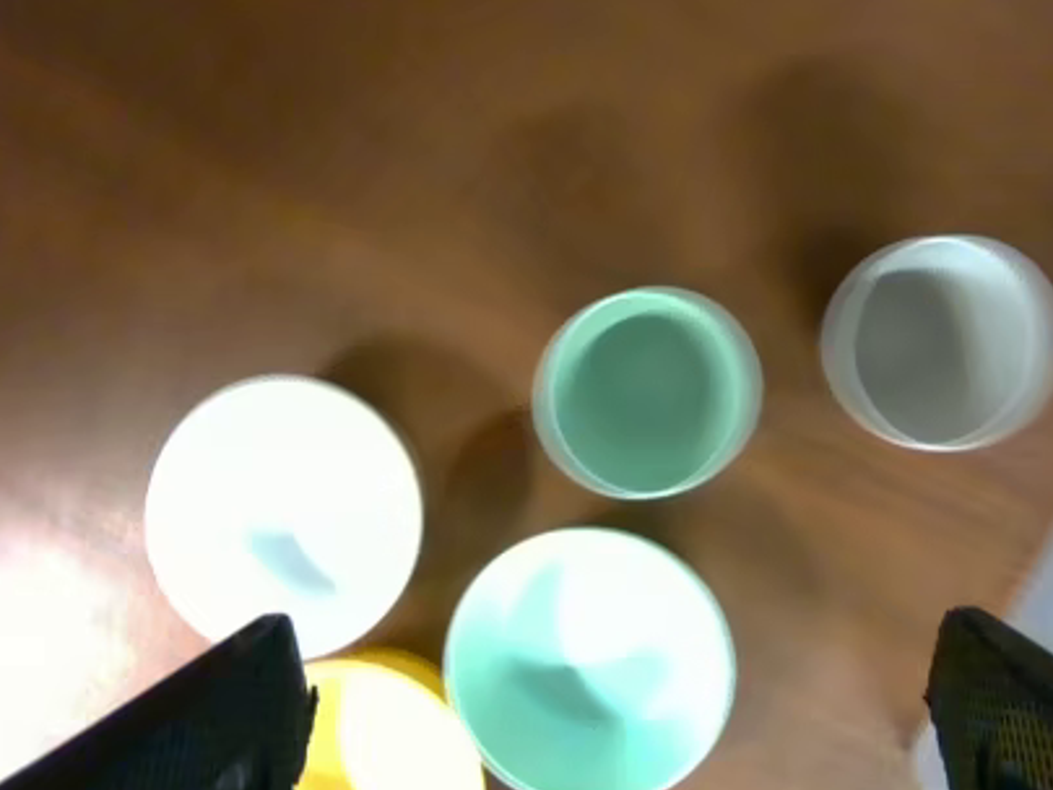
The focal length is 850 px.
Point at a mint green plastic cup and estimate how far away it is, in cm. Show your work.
Pixel: (588, 658)
Opposite edges: (468, 728), (717, 604)
Apparent size = √((717 − 468)² + (728 − 604)²) = 278 px
True size ≈ 12.0 cm
Depth = focal length × true size / apparent size = 850 × 12.0 / 278 = 36.7 cm
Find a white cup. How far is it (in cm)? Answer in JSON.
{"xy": [947, 318], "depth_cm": 37.8}
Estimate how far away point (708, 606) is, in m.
0.362
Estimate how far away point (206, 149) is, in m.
0.402
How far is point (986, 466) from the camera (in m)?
0.386
